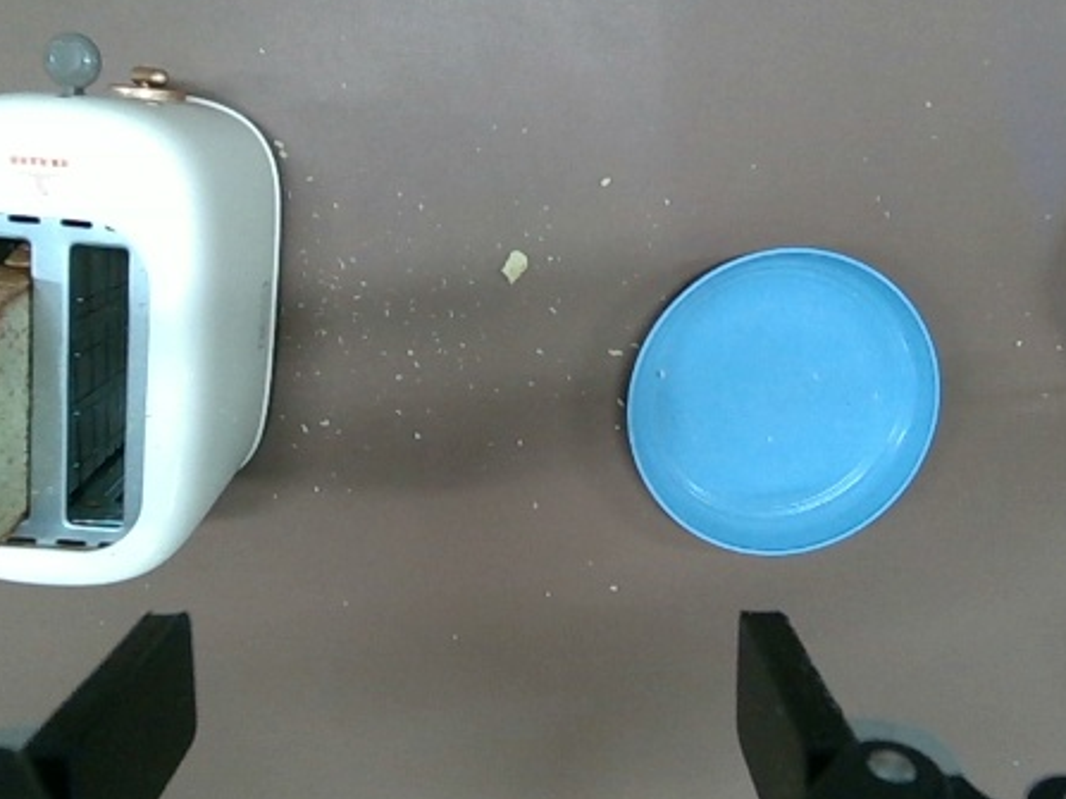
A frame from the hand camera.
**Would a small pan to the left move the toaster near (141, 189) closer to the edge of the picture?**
no

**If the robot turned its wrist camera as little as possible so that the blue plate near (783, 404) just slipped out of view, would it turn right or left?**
left

